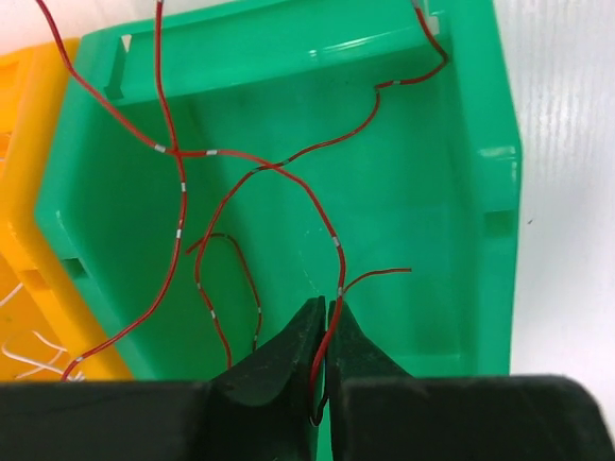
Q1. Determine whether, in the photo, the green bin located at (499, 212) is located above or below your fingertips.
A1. above

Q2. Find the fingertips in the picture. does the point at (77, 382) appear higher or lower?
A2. lower

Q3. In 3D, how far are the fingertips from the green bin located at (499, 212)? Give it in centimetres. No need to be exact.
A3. 8

